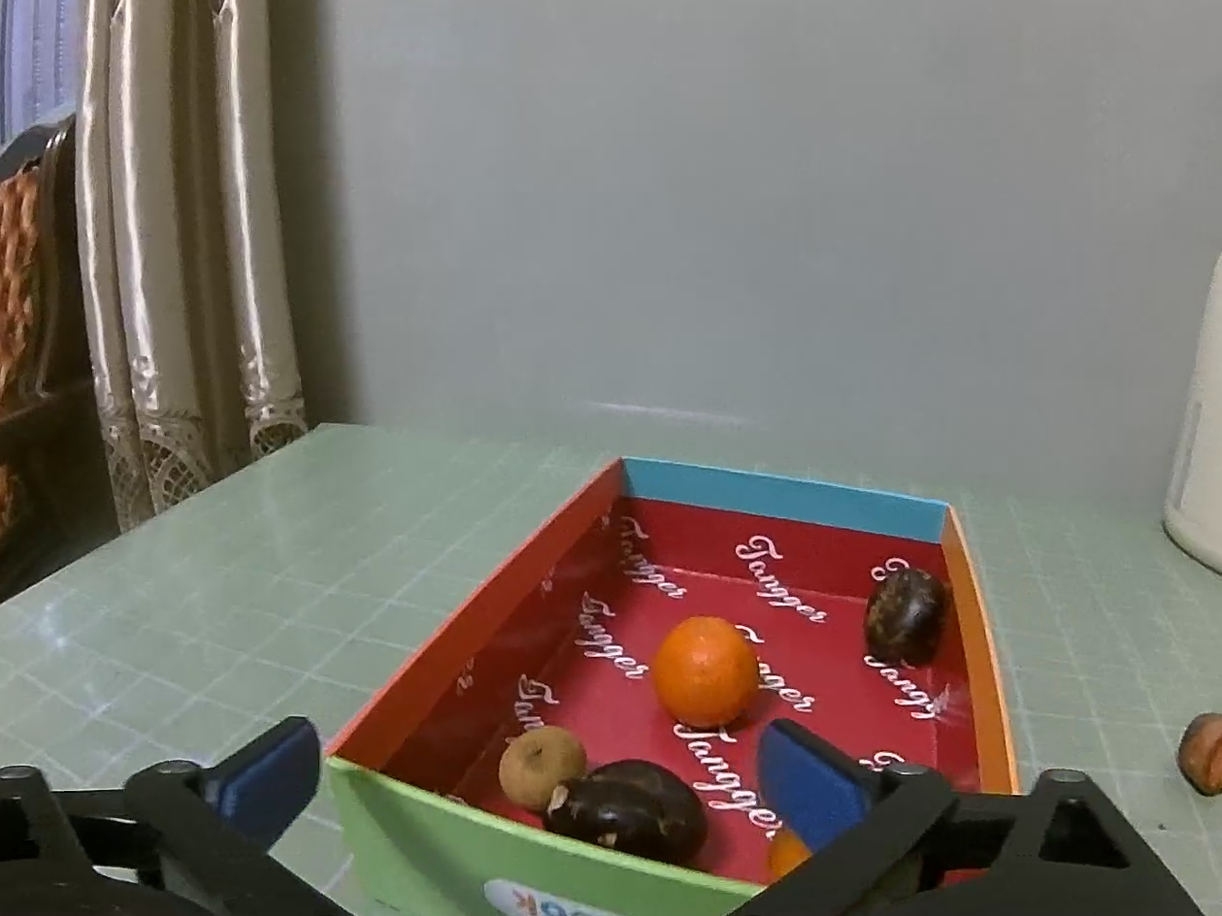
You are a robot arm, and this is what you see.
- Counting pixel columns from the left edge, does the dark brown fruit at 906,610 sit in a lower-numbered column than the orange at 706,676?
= no
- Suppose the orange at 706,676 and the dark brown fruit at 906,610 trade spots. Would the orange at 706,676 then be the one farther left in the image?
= no
